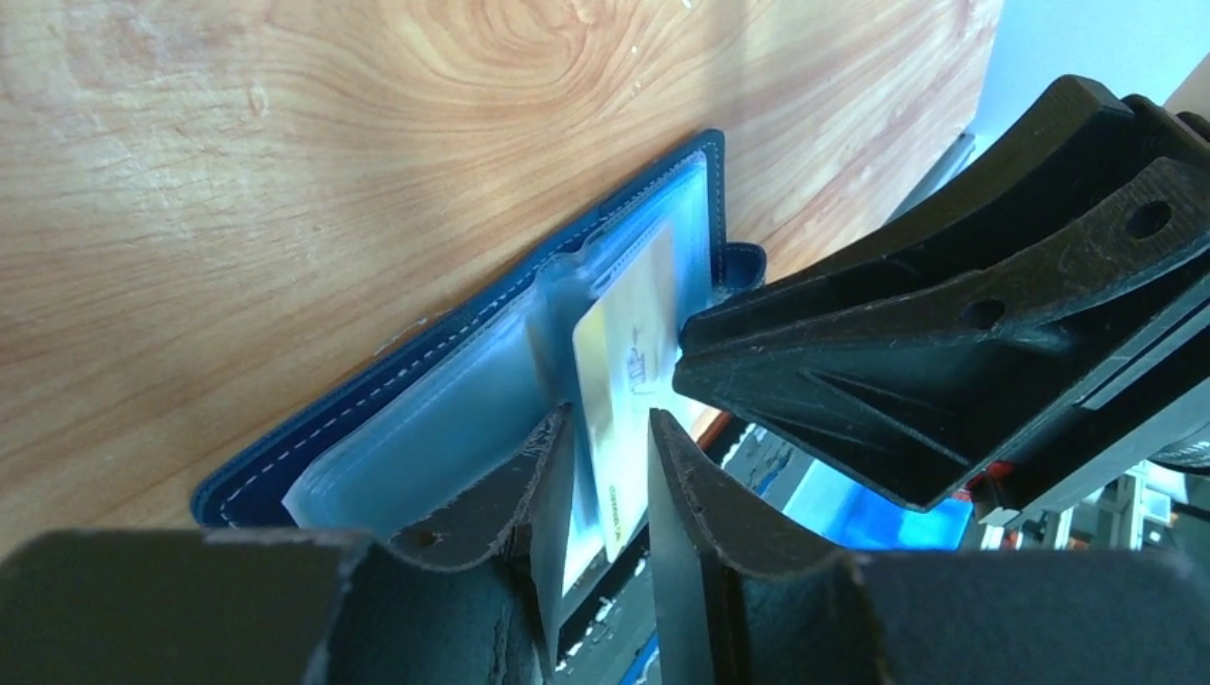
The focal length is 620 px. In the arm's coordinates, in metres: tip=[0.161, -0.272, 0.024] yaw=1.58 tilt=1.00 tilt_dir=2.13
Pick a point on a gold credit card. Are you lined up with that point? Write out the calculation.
Gold credit card: at (624, 336)
Spot straight below the gripper: (547, 395)
Offset right in the image ≈ 0.015 m
Offset up in the image ≈ 0.015 m
Image right, in the arm's axes = (cos(yaw), sin(yaw)) = (cos(1.58), sin(1.58)) = (-0.009, 1.000)
Image up, in the arm's axes = (-sin(yaw), cos(yaw)) = (-1.000, -0.009)
Move = offset right · image right + offset up · image up = 0.015 · (-0.009, 1.000) + 0.015 · (-1.000, -0.009) = (-0.015, 0.015) m
Target = tip + move = (0.161, -0.272) + (-0.015, 0.015) = (0.146, -0.257) m
Distance to move = √((-0.015)² + 0.015²) = 0.021 m
Lined up (within 0.02 m)? 0.021 ≥ 0.02, so no
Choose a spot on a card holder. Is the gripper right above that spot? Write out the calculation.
Card holder: at (421, 424)
Spot straight below the gripper: (547, 395)
Offset right in the image ≈ -0.044 m
Offset up in the image ≈ 0.015 m, ignoring height (the point only appears below the landing spot because of the viewpoint)
Image right, in the arm's axes = (cos(yaw), sin(yaw)) = (cos(1.58), sin(1.58)) = (-0.009, 1.000)
Image up, in the arm's axes = (-sin(yaw), cos(yaw)) = (-1.000, -0.009)
Move = offset right · image right + offset up · image up = -0.044 · (-0.009, 1.000) + 0.015 · (-1.000, -0.009) = (-0.015, -0.044) m
Target = tip + move = (0.161, -0.272) + (-0.015, -0.044) = (0.146, -0.316) m
Distance to move = √((-0.015)² + (-0.044)²) = 0.046 m
Lined up (within 0.02 m)? 0.046 ≥ 0.02, so no
